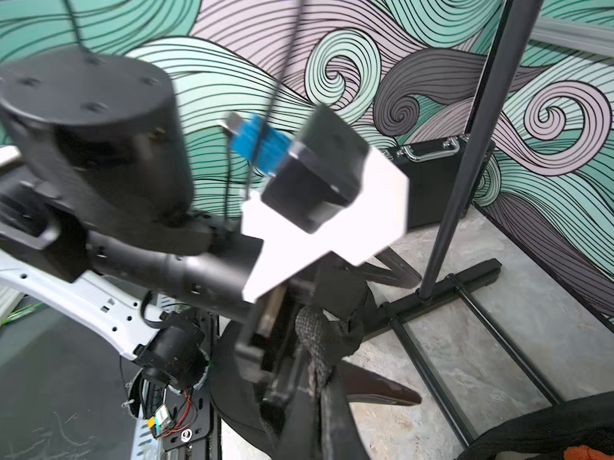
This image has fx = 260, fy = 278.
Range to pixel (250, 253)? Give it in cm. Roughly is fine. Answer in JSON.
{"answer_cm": 16}
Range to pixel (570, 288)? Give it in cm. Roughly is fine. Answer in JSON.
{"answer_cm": 54}
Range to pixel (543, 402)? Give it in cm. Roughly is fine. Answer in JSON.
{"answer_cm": 40}
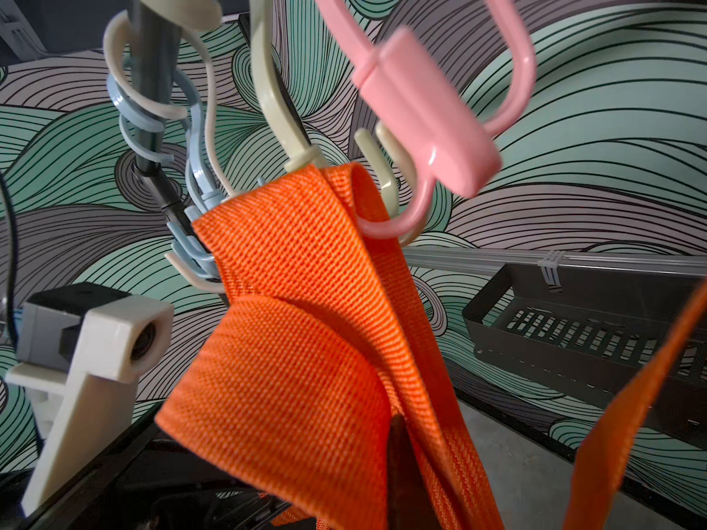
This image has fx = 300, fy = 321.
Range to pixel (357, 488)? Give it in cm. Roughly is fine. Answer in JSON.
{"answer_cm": 6}
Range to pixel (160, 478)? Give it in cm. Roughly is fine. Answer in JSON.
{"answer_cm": 15}
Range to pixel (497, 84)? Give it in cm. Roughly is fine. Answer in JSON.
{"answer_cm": 35}
